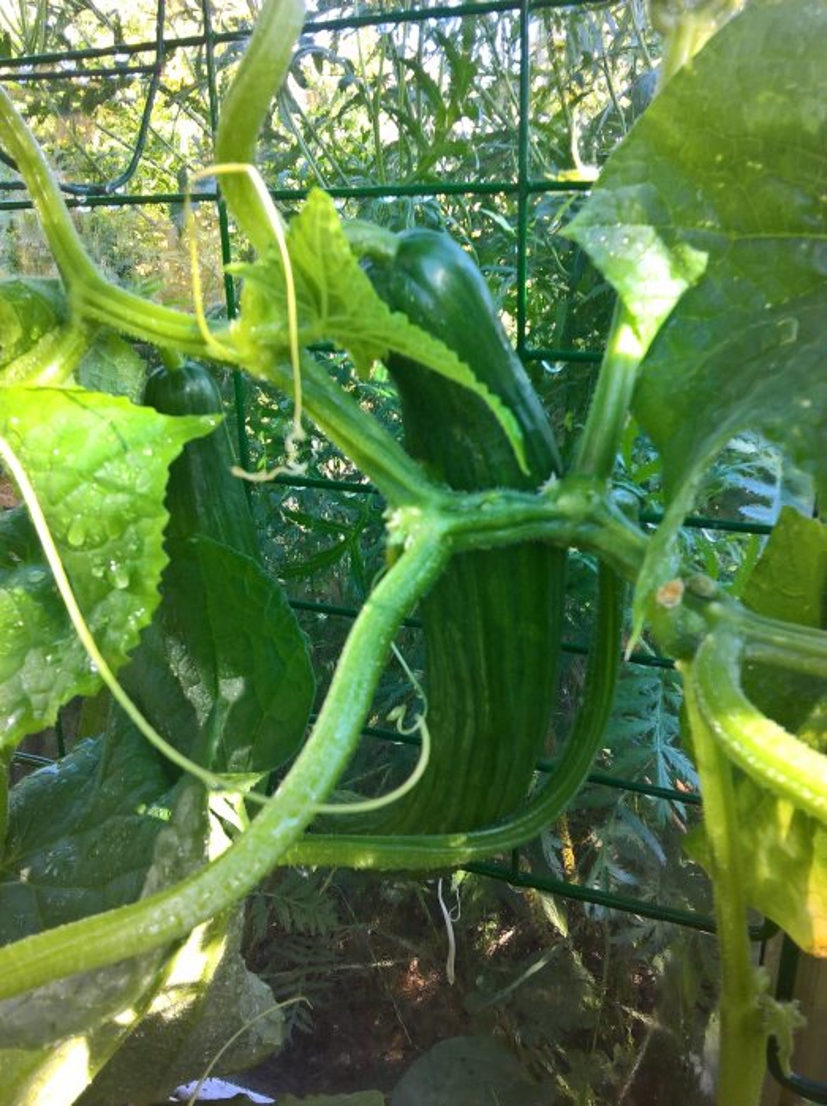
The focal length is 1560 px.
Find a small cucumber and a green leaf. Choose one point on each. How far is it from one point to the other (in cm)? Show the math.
Small cucumber: pixel (201, 465), depth ≈ 54.3 cm
Green leaf: pixel (350, 308), depth ≈ 45.2 cm
Gap across the image ≈ 6.8 cm
Depth gap = 54.3 - 45.2 = 9.1 cm
Straight-line distance = sqrt(gap across the image^2 + depth gap^2) = sqrt(6.8^2 + 9.1^2) = 11.4 cm
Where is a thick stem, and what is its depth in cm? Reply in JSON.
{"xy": [728, 920], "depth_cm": 46.8}
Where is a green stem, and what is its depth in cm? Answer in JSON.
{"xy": [533, 808], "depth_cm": 53.3}
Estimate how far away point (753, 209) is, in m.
0.469
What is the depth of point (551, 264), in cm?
72.9
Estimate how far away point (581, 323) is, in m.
0.686
